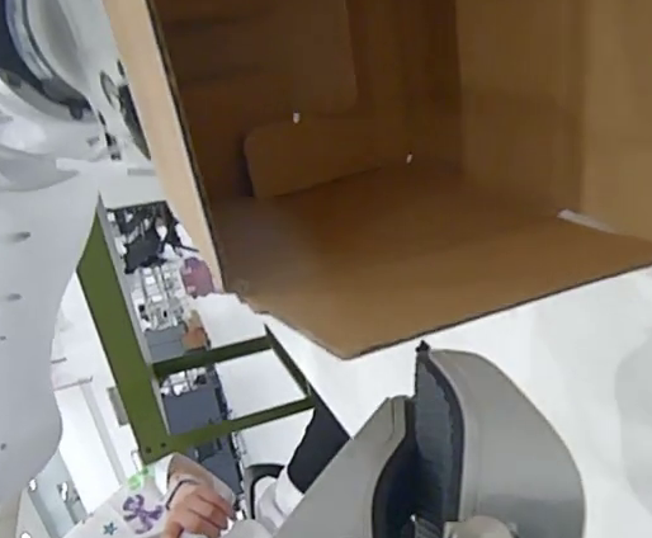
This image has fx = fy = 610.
Prompt: Estimate, in the real 3D scene, the distance from the spot at <8, 406> to the spot at <112, 288>. Answer in cm.
Response: Approx. 49.6 centimeters

Prompt: What's the distance from my viewpoint to the spot at <322, 78>? Answer in cm.
Response: Approx. 17.9 centimeters

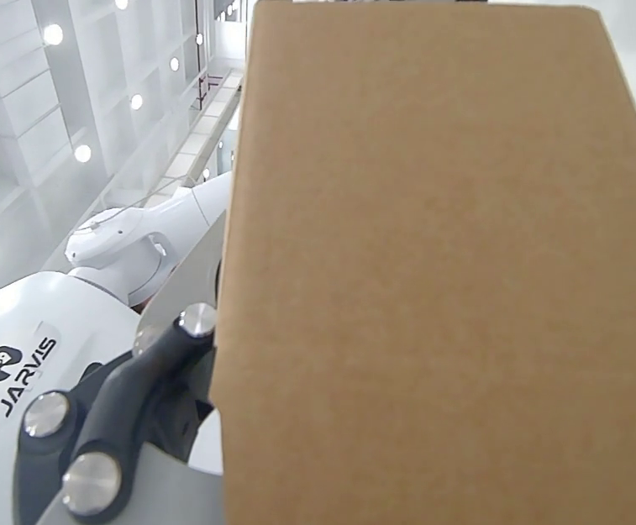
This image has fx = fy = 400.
Prompt: Estimate, in the real 3D scene, the distance from the spot at <580, 51> to the spot at <374, 68>. Answer in cm.
Response: Approx. 3.7 centimeters

Prompt: What's the distance from my viewpoint to the spot at <191, 96>? Answer in cm.
Response: Approx. 677.8 centimeters

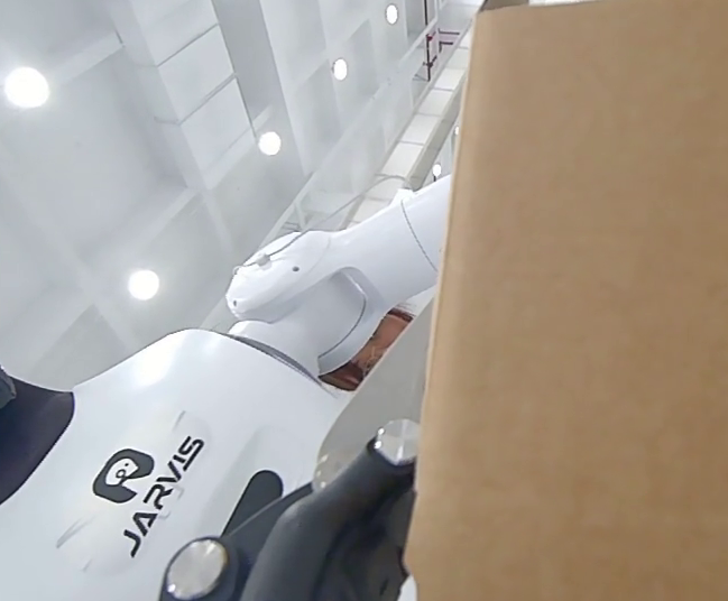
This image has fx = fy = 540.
Prompt: Estimate, in the real 3D scene, the distance from the spot at <237, 138> to the spot at <574, 251>. Answer in cm.
Response: Approx. 566.1 centimeters

Prompt: What's the distance from my viewpoint to the spot at <574, 251>? Answer in cm.
Response: Approx. 5.8 centimeters

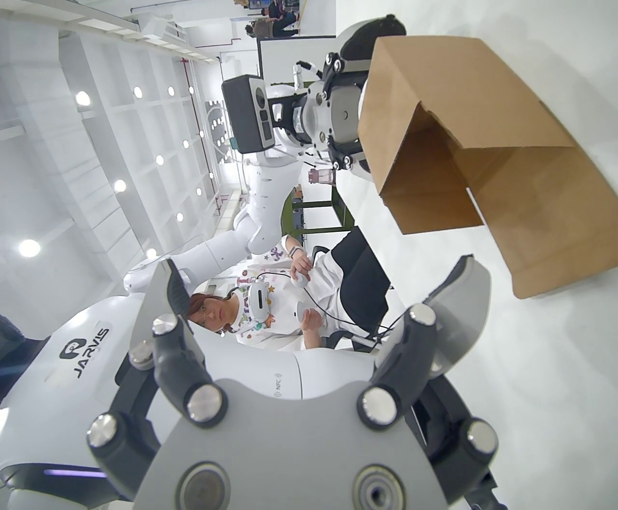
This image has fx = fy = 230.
Prompt: Estimate, in the real 3D scene, the distance from the spot at <499, 333> to the spot at <413, 374>. Answer in cm.
Response: Approx. 16.9 centimeters

Prompt: What's the distance from my viewpoint to the spot at <413, 374>? Answer in cm.
Response: Approx. 6.2 centimeters

